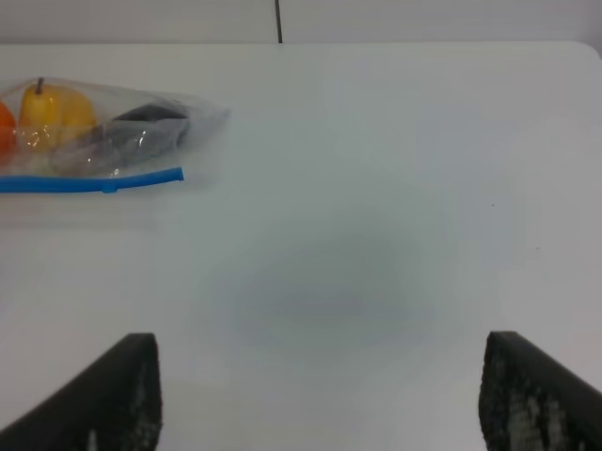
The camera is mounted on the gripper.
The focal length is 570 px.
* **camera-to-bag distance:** 0.520 meters
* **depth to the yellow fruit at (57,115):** 0.519 meters
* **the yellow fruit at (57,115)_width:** 0.065 meters
